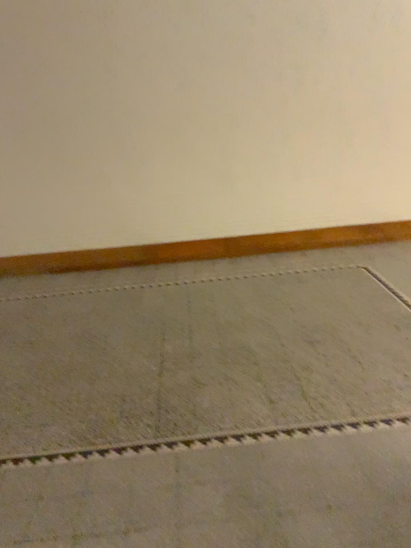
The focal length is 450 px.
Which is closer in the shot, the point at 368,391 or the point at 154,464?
the point at 154,464

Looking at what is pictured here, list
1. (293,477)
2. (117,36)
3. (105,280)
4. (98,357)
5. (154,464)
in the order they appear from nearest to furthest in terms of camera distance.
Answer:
(293,477) → (154,464) → (98,357) → (117,36) → (105,280)

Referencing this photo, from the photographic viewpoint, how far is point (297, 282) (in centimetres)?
407

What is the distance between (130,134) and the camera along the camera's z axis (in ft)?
14.2

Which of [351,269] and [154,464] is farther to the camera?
[351,269]

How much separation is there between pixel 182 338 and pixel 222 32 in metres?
2.76

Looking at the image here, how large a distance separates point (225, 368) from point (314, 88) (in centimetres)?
287

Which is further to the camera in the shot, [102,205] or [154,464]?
[102,205]

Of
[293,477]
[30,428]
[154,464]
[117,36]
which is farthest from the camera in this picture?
[117,36]

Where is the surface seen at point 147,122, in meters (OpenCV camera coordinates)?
(-0.54, -1.38, 4.30)

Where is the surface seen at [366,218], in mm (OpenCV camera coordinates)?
(1678, -516, 4719)

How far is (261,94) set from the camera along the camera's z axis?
4262mm

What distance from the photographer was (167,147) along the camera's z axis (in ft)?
14.4

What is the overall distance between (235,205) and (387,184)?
155cm

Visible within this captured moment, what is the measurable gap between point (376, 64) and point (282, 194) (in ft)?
4.78

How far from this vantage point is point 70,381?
2826 millimetres

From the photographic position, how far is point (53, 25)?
399 cm

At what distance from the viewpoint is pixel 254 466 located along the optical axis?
2.04m

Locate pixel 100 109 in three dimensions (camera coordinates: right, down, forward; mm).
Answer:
(-970, -1482, 4238)

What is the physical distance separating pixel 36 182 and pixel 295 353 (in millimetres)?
3026

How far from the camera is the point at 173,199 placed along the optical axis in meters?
4.57

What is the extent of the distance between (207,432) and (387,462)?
2.75ft

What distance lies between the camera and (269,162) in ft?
14.7
